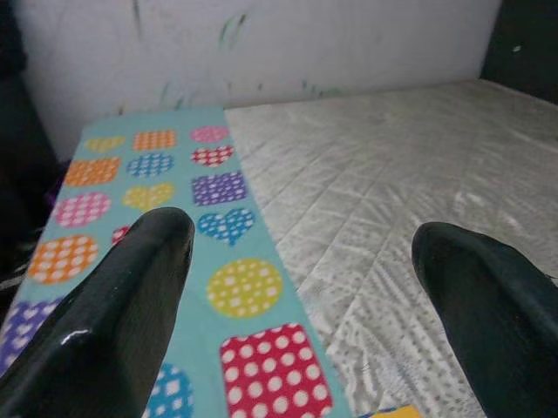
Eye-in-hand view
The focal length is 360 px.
Which is at a greater distance from the camera, the surface at [117, 36] or the surface at [16, 333]?
The surface at [117, 36], I'd say.
distance the surface at [214, 130] and the surface at [289, 212]
I need it in cm.
52.7 centimetres or so.
Determine whether the surface at [110, 136] is located at a distance greater than 300 centimetres from the camera.
no
need distance the surface at [110, 136] to the surface at [117, 36]
I need it in cm.
Around 34.2 centimetres.
Based on this photo, what's the distance between the surface at [92, 254] and the surface at [16, 333]? I need it in cm.
It comes to 18.5 centimetres.
Estimate how far from the lens the surface at [214, 130] is. I need it in cm.
Approximately 119.3 centimetres.
Now determine: the surface at [464, 236] or the surface at [92, 254], which is farther from the camera?
The farther one is the surface at [92, 254].
